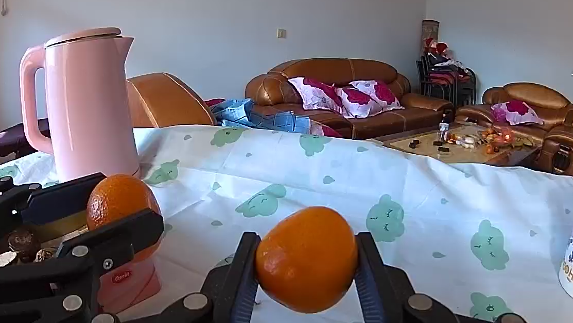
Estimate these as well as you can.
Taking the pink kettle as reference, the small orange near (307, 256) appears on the right side in the photo.
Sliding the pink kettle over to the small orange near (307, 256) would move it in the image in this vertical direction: down.
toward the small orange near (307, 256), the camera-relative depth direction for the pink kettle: closer
